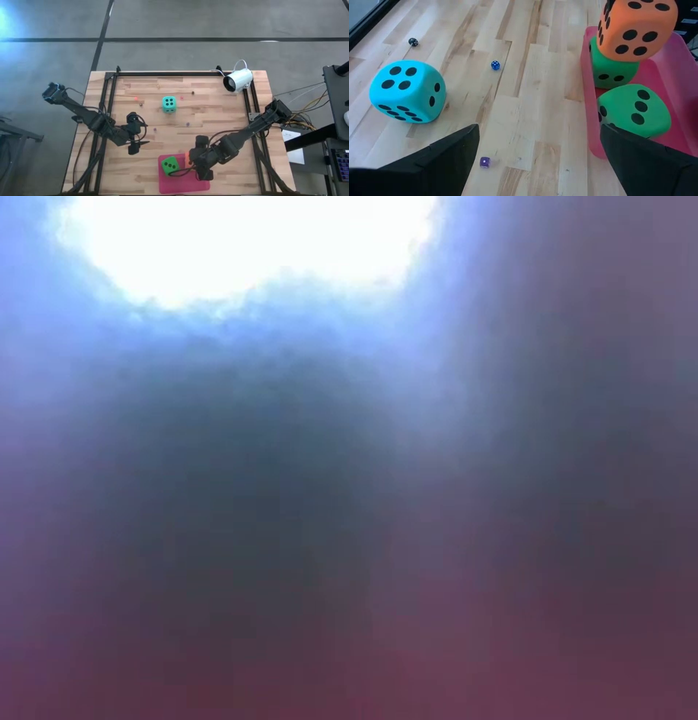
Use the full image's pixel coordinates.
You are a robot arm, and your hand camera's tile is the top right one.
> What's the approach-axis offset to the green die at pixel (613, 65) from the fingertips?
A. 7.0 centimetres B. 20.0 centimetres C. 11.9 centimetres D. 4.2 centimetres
B
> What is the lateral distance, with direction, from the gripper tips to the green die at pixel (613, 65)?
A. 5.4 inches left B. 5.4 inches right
B
